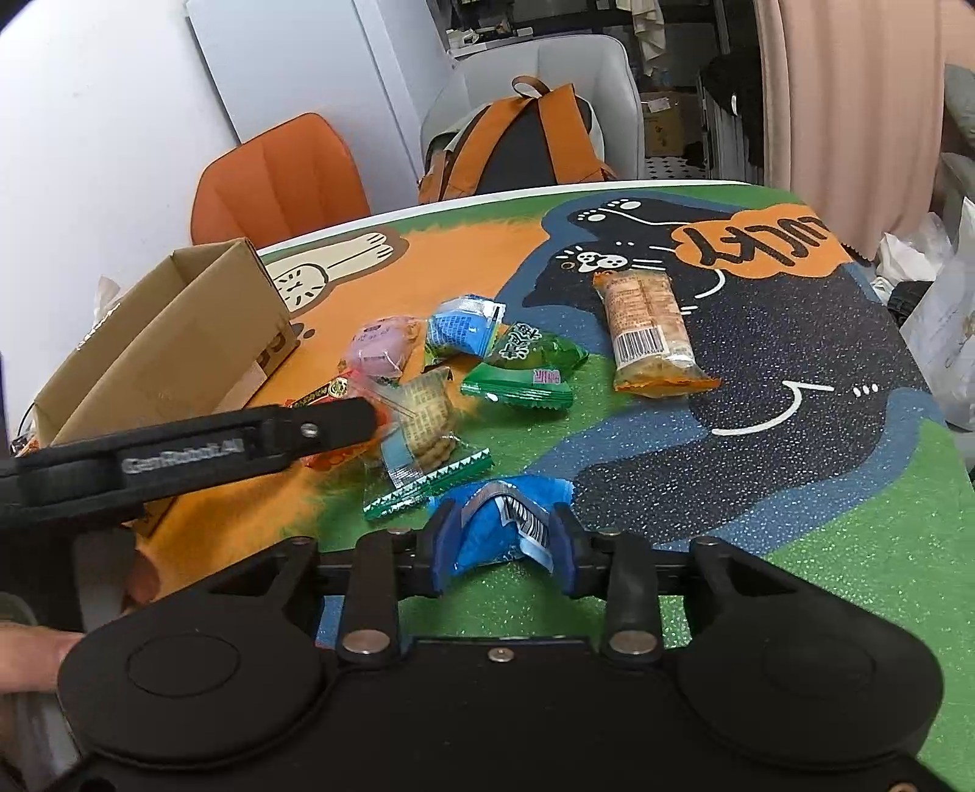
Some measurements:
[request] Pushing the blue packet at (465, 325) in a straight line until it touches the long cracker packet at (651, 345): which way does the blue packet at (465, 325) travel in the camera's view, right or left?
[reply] right
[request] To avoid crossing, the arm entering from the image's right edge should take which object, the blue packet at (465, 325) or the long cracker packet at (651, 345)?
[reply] the long cracker packet
